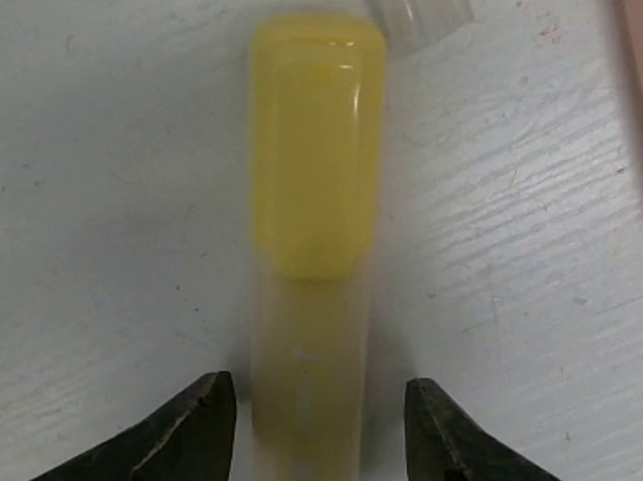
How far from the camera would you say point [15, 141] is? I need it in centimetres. 13.7 cm
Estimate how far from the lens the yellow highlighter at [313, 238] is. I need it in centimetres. 12.6 cm
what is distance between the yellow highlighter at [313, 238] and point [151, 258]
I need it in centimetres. 3.8 cm
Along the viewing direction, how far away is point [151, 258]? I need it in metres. 0.143 m
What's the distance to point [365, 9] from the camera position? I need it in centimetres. 13.0 cm
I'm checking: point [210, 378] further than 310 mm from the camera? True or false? false
